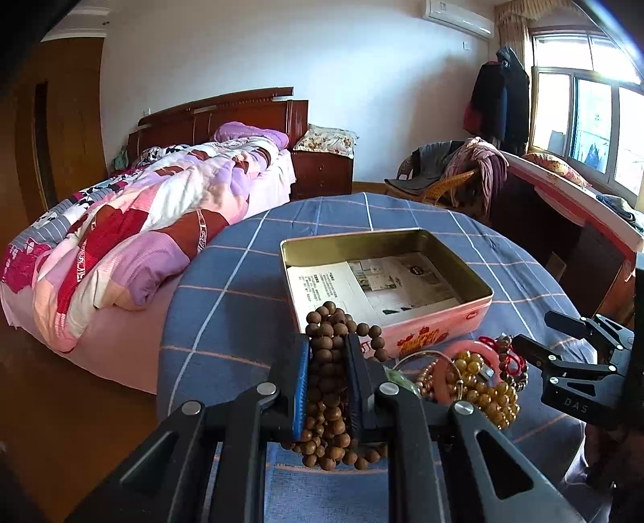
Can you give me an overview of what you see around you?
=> I'm in a bright bedroom, facing a round table covered with a blue cloth that holds an open tin and several strings of beads. My gripper is holding a string of brown beads. Behind the table are a bed with a colourful quilt, a chair with clothes on it, and a desk by a window.
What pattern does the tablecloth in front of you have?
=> It has a plaid pattern of thin, light lines crossing on blue.
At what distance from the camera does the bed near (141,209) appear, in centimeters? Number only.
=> 60.8
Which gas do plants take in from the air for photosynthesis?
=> Carbon dioxide
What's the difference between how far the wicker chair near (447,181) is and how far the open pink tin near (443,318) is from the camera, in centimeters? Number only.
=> 78.1
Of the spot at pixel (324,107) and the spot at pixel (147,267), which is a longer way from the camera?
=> spot at pixel (324,107)
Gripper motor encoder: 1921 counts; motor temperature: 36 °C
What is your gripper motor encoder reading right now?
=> 1921 counts
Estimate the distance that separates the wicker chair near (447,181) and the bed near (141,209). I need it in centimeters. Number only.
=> 122.1
